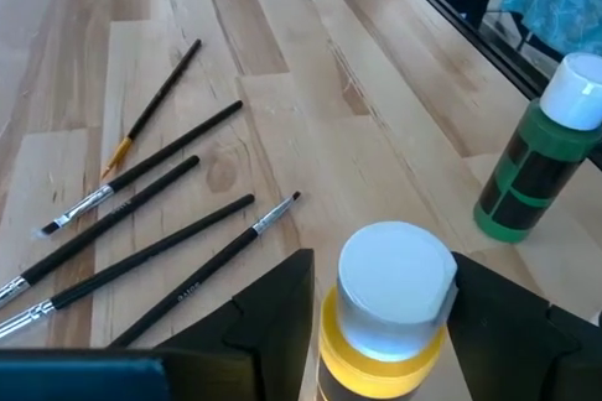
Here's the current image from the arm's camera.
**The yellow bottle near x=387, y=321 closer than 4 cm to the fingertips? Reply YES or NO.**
YES

